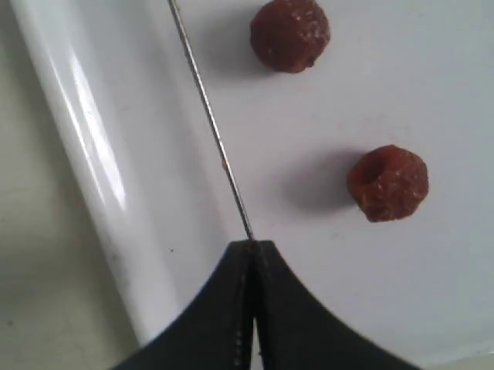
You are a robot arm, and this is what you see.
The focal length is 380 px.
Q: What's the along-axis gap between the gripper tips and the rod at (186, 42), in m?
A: 0.050 metres
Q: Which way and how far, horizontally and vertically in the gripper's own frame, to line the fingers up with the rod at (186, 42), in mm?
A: 24 millimetres left, 66 millimetres up
